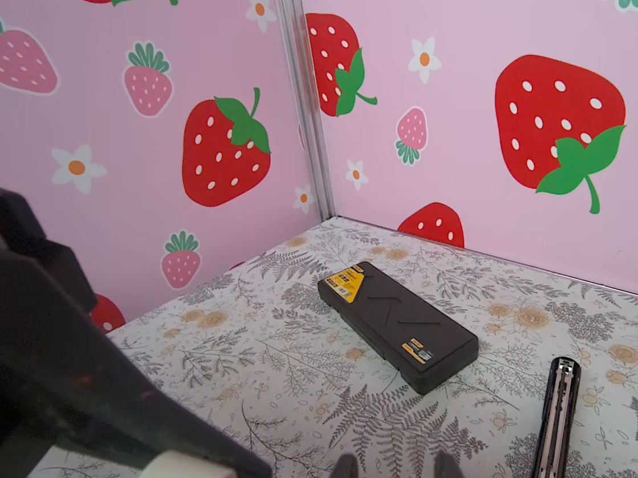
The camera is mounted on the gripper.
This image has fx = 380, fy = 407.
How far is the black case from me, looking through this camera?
17.4 in

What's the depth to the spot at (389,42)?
25.5 in

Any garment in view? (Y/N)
N

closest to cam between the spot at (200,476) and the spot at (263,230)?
the spot at (200,476)

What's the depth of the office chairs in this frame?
no office chairs visible

